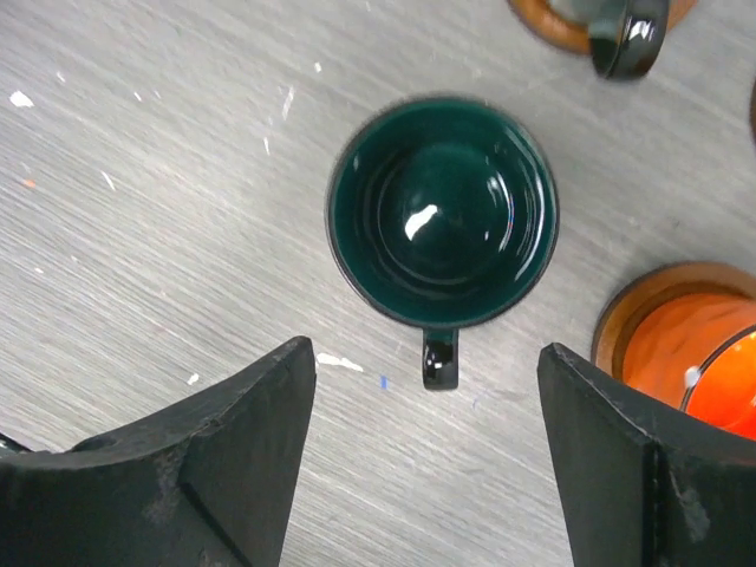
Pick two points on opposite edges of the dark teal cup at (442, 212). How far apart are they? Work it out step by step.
Physical span ≈ 8.5 cm
Edges: (374, 118), (510, 306)
Apparent span = √((510 - 374)² + (306 - 118)²) = 232 px
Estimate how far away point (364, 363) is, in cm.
29.9
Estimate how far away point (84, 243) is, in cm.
29.7
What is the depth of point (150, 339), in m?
0.303
